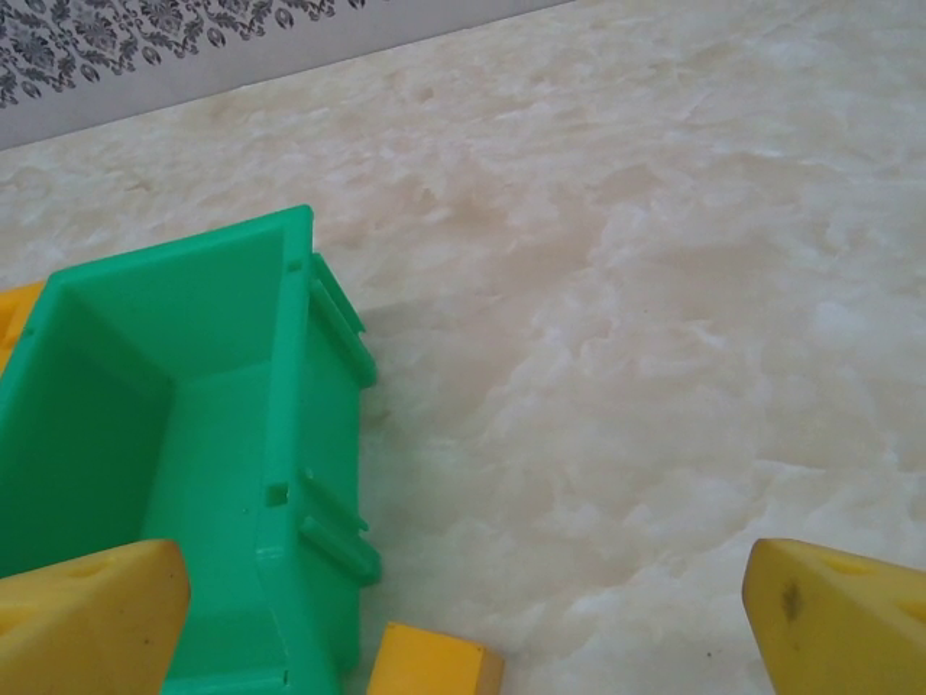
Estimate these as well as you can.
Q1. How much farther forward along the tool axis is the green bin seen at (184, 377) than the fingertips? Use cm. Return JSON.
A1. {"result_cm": 18.6}

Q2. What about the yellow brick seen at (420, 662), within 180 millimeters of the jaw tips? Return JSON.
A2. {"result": true}

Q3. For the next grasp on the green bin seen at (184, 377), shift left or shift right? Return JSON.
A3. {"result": "left"}

